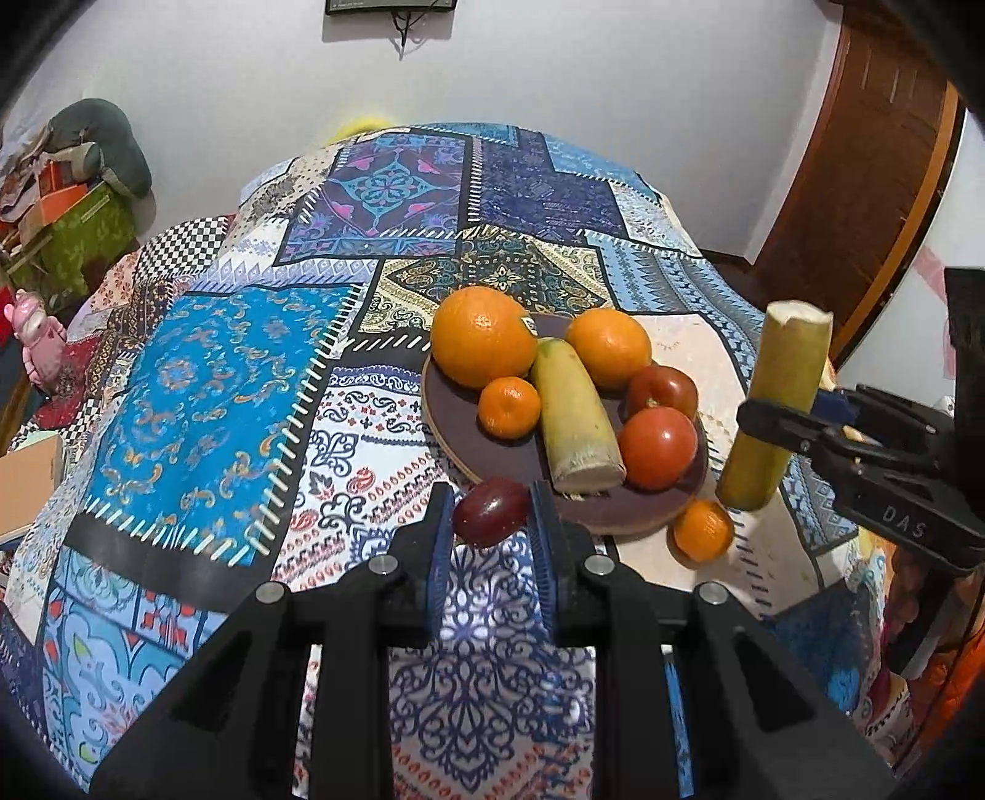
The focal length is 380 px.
Query: How wide should I open the fingers to get around the dark fruit located at [494, 509]? In inches, please.
Result: 0.7 inches
Query: I'd like the real length of the dark fruit located at [494, 509], please. In inches, please.
Result: 1.0 inches
Query: Give the 3D distance separating the dark fruit located at [494, 509] and the tomato located at [658, 440]. In inches, please.
Result: 4.7 inches
Query: Order the dark fruit located at [494, 509] and the tomato located at [658, 440] by distance to the camera: which is closest?
Result: the dark fruit
